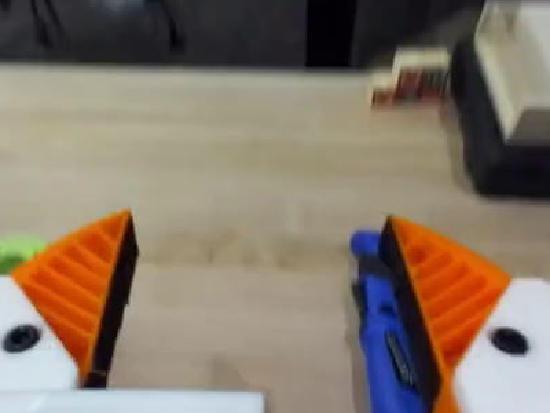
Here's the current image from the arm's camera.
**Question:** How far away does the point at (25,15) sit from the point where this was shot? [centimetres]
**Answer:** ~241.1 cm

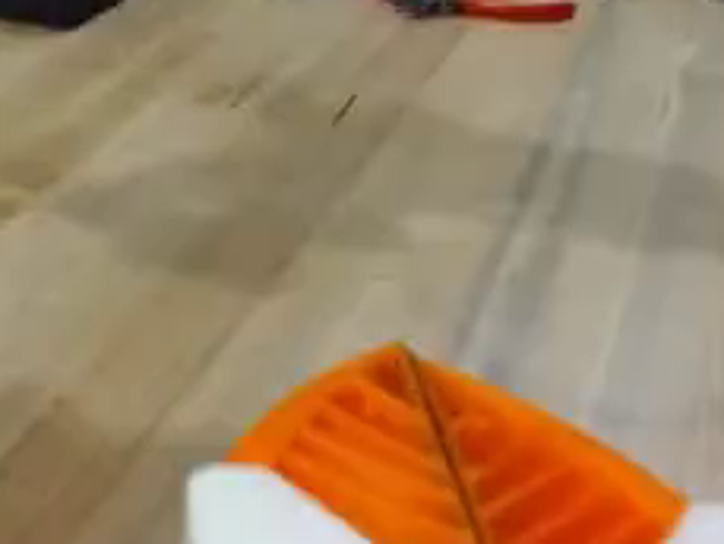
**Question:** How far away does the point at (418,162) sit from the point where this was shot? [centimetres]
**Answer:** ~65.6 cm

